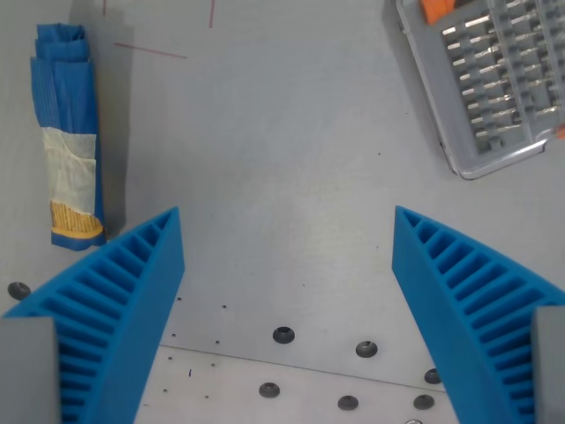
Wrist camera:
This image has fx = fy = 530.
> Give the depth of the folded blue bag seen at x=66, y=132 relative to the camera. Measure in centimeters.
32.8 centimeters
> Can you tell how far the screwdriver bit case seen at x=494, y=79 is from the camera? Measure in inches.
13.0 inches
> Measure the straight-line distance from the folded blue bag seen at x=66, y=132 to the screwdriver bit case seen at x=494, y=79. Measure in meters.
0.264 meters
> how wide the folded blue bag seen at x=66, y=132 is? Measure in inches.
1.4 inches
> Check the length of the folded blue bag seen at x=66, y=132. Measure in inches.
5.8 inches
